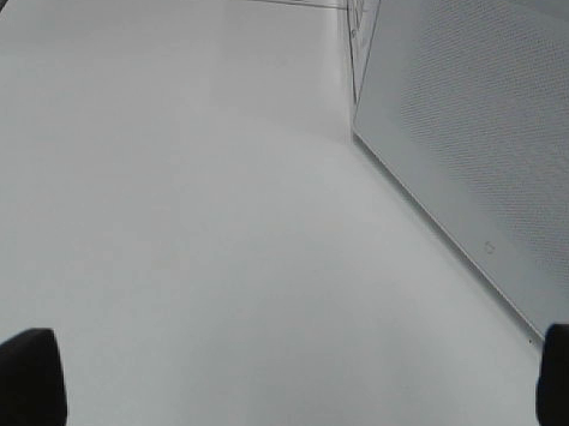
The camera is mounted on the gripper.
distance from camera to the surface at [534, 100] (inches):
12.7
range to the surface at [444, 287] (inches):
15.1
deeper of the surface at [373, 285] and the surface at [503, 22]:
surface at [373, 285]
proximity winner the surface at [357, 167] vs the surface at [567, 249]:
surface at [567, 249]
